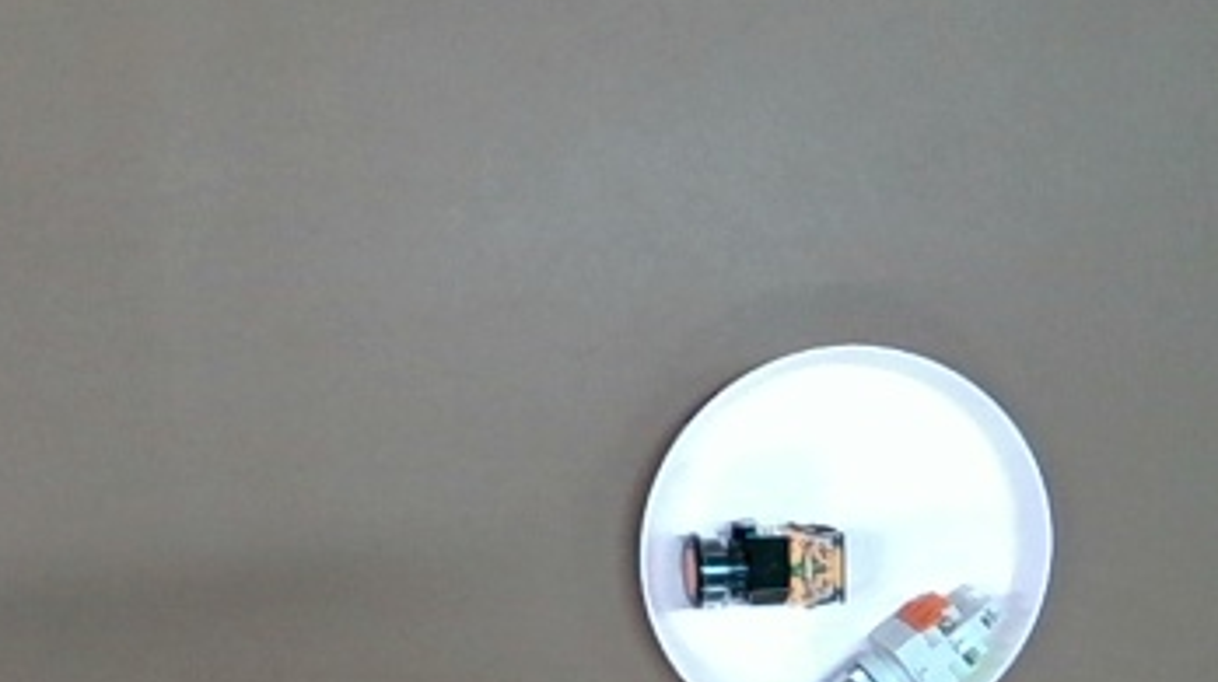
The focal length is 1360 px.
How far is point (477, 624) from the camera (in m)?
0.634
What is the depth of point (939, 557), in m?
0.623
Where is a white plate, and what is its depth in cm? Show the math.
Position in the image: (873, 442)
Endpoints: (642, 549), (1051, 549)
Apparent span = 1051 - 642 = 409 px
Actual span ≈ 18.6 cm
Depth = focal length · actual span / apparent span = 1360 · 18.6 / 409 = 61.8 cm
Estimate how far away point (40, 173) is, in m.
0.608
